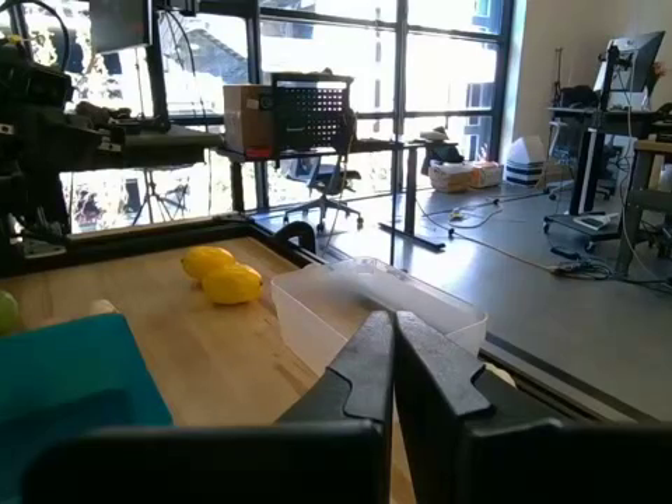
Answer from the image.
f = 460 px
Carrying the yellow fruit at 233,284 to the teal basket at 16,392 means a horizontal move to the left in the frame.
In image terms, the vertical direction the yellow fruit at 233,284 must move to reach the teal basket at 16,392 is down.
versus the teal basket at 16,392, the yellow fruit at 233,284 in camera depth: farther
